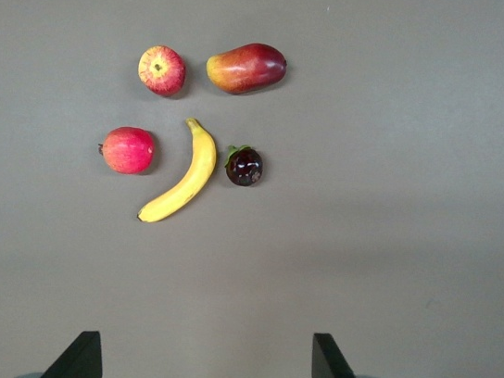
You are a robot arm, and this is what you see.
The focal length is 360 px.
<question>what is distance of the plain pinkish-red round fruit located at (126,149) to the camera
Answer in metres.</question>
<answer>~0.549m.</answer>
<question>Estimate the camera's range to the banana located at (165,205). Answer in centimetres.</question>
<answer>~59.4cm.</answer>
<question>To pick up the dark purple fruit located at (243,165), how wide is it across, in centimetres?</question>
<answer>~5.8cm.</answer>
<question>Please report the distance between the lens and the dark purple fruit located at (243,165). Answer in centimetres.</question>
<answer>~56.1cm.</answer>
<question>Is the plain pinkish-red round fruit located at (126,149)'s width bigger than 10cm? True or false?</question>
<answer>False.</answer>
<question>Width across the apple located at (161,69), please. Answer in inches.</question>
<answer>~2.8in.</answer>
